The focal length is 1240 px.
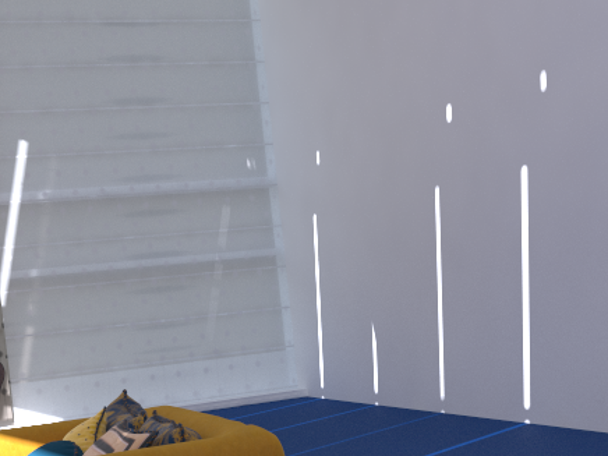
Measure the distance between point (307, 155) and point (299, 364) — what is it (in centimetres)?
262

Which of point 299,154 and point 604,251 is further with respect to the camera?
point 299,154

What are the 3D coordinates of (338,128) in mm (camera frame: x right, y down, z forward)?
(373, -1060, 13539)

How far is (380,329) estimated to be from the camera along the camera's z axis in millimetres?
12939

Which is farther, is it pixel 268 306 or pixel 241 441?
pixel 268 306

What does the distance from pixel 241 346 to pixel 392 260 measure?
10.4 ft

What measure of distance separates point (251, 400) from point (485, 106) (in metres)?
5.51

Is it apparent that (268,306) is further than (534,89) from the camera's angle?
Yes

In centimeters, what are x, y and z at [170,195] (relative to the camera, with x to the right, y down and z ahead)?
(-157, -37, 1483)

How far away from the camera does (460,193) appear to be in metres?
11.2

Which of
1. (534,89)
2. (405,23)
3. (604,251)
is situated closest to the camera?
(604,251)

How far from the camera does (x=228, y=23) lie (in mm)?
15279

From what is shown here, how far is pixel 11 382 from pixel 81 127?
3.02m

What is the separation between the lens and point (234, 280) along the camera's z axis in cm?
1505

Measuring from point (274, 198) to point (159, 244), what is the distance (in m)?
1.56

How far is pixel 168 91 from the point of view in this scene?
14.9 metres

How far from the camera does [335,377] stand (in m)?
14.1

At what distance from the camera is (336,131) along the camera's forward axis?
535 inches

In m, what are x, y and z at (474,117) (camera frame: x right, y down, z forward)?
(1.49, -0.95, 10.84)

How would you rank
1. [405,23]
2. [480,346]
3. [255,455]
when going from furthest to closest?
[405,23], [480,346], [255,455]

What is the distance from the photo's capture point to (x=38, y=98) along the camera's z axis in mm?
14354

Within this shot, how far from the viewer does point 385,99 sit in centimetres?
1243

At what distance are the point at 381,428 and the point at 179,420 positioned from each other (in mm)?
5809
